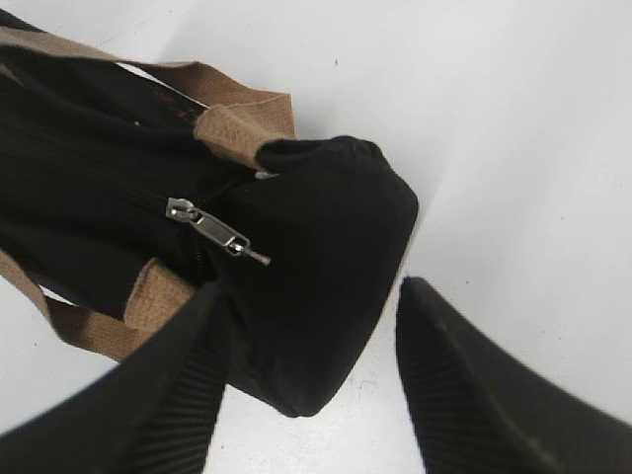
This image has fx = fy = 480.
Q1. Give me the in-plane correction for aiming the gripper at the bag at (139, 199).
A1. Left: 6.0 centimetres, up: 0.9 centimetres

Q2. Is the silver zipper at (181, 209) beyond where the jaws end up after a 4 centimetres advance along their pointing direction? True or false?
A2. True

Q3. How far should the end effector advance along its axis to be level with the bag at (139, 199)?
A3. ~6.0 centimetres

Q4. In this wrist-cam shot, is the silver zipper at (181, 209) right of the fingers? True or false?
A4. False

